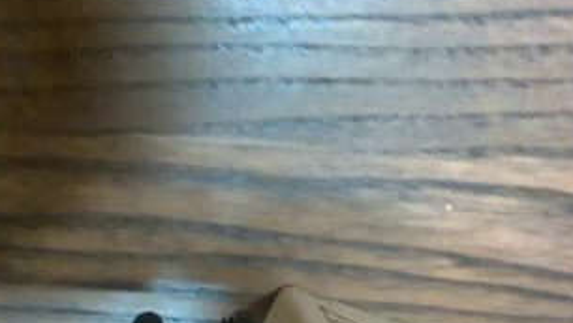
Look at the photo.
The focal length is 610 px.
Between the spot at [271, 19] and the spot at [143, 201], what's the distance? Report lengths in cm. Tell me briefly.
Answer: About 3.7cm.
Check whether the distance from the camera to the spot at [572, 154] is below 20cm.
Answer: yes
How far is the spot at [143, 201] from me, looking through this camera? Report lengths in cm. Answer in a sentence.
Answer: The depth is 10.3cm.
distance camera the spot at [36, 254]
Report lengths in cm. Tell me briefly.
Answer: About 10.0cm.
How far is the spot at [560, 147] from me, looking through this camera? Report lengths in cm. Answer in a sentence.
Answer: Its depth is about 12.0cm.
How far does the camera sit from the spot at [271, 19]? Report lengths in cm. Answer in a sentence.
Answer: It's roughly 10.0cm from the lens.
